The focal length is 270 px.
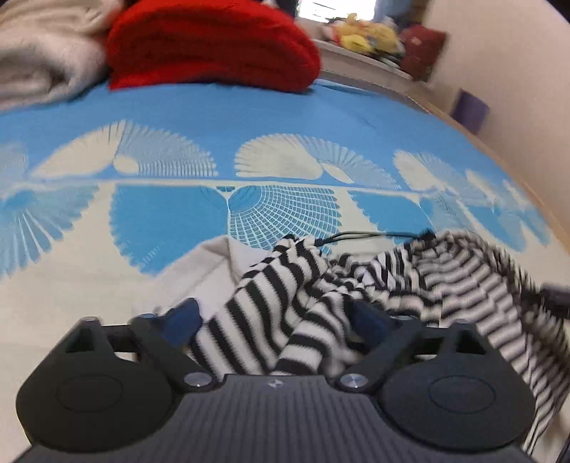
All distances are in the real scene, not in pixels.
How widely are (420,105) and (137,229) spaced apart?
4.896 feet

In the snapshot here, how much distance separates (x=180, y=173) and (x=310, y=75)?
1.743 ft

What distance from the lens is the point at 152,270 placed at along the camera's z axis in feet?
0.683

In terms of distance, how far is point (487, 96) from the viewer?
1034mm

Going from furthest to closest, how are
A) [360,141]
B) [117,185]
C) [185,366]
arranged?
[360,141]
[117,185]
[185,366]

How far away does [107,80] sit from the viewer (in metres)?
0.489

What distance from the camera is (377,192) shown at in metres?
0.397

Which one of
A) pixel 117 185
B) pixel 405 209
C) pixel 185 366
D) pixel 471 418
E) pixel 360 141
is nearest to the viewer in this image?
pixel 471 418

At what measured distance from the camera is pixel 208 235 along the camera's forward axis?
9.95 inches

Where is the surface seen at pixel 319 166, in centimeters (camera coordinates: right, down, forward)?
(6.0, -11.3, 40.7)

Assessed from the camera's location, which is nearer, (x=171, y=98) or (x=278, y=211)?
(x=278, y=211)

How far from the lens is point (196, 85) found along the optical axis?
1.758 feet

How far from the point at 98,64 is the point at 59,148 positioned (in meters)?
0.302

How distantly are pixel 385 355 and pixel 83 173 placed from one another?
36.5 cm

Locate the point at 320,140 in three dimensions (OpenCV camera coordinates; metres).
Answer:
(0.073, -0.185, 0.480)

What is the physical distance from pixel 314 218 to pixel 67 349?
10.93 inches

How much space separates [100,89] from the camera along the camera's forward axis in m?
0.452

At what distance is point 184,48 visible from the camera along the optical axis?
1.506ft

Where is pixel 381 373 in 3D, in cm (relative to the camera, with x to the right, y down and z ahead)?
(2.7, 3.7, 6.3)

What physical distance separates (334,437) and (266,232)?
238 millimetres

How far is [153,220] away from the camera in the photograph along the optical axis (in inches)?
9.75

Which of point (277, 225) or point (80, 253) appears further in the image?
point (277, 225)

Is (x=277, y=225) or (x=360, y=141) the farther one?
(x=360, y=141)
